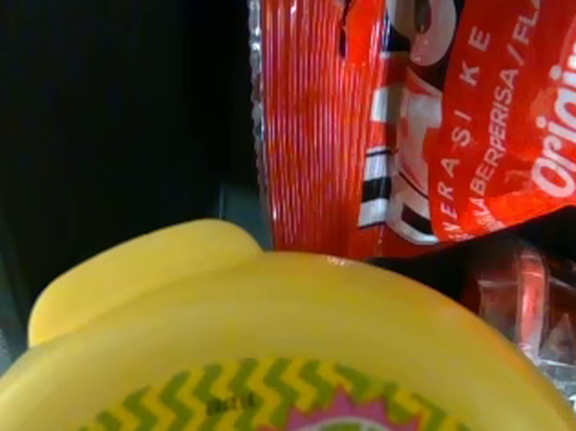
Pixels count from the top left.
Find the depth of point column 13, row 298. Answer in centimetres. 9.1 cm
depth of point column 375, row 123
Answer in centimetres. 10.4 cm
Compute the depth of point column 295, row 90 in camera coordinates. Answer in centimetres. 9.9 cm
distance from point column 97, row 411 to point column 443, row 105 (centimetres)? 6.5 cm
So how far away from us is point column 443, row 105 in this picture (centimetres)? 9.1 cm
